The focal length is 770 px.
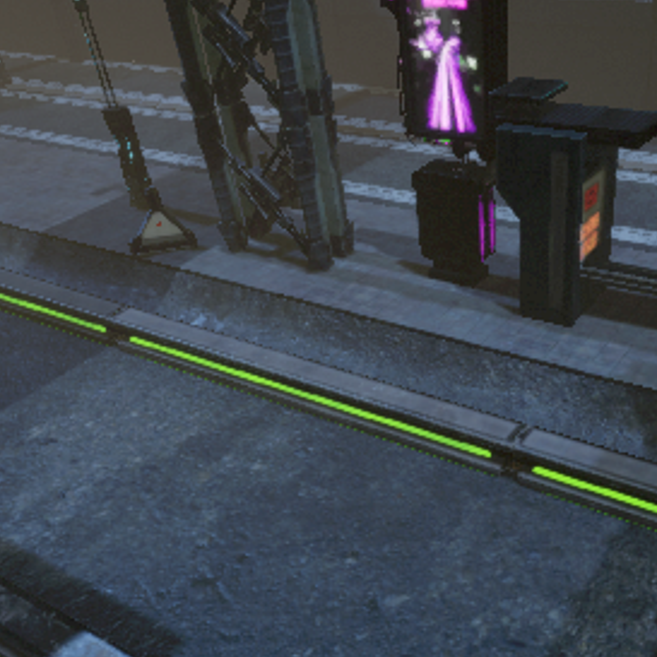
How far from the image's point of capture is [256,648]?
33.7 ft

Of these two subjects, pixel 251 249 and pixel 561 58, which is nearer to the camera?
pixel 251 249

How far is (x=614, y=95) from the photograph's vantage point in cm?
2571

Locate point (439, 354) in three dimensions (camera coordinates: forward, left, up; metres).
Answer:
(14.89, -2.19, -0.58)

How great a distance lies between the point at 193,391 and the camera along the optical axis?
16.5 m

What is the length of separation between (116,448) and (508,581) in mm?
8036

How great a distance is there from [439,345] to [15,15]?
119 feet

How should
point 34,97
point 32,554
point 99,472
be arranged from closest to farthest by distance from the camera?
point 32,554 → point 99,472 → point 34,97

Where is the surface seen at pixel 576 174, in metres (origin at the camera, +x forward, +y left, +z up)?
(13.11, -4.19, 2.46)

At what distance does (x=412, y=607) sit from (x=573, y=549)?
104 inches

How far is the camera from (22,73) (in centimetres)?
4029

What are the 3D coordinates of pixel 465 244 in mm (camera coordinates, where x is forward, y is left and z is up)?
(15981, -2861, 1584)

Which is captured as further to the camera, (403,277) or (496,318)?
(403,277)

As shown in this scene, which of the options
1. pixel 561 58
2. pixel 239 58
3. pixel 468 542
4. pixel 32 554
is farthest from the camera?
pixel 561 58

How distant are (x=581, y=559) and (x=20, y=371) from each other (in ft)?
42.6

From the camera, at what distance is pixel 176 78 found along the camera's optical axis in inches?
1426

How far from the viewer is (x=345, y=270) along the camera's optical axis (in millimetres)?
17881

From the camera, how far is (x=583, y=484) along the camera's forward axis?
11.7 metres

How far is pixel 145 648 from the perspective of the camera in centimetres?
1061

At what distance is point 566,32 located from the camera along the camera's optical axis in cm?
2600

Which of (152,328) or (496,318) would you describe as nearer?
(496,318)

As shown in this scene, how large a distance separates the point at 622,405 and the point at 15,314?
1497 cm

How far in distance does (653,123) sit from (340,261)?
25.9 feet
